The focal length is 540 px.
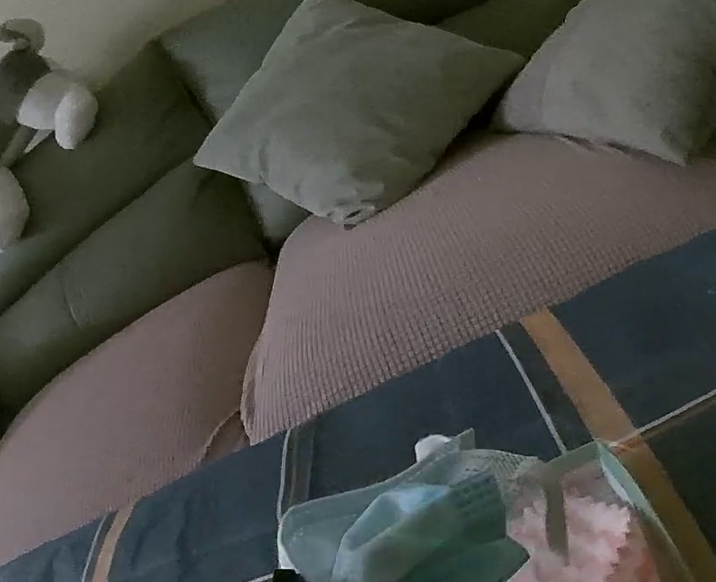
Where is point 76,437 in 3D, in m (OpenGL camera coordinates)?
(-0.402, -0.189, -0.676)

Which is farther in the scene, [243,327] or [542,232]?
[243,327]

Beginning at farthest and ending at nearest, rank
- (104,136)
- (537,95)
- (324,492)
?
(104,136) → (537,95) → (324,492)

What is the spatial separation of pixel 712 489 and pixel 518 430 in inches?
5.19

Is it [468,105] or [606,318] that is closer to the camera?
[606,318]

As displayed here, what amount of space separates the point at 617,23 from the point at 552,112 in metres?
0.151

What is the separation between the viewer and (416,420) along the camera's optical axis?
1.241ft

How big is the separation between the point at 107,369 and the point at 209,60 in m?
0.627

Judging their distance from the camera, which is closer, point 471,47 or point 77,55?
point 471,47

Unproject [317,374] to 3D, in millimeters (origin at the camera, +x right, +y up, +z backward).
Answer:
(-39, -80, -514)

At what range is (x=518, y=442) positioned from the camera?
31.4cm

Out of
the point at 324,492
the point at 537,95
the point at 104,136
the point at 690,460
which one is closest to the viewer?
the point at 690,460

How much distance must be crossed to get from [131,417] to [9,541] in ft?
0.831

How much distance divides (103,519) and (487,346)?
41.4 cm

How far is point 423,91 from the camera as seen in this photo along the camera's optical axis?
2.393ft

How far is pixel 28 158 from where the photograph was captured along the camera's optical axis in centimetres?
101.6

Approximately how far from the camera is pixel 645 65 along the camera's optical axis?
48.2cm

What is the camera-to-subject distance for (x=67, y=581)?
418 mm

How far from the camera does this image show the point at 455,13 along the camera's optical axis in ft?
2.979

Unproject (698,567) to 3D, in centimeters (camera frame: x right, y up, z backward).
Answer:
(16.2, -11.4, -19.1)

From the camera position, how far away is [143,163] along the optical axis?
999mm

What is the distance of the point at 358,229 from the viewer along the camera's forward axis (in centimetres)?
71.1

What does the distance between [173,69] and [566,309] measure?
37.36 inches
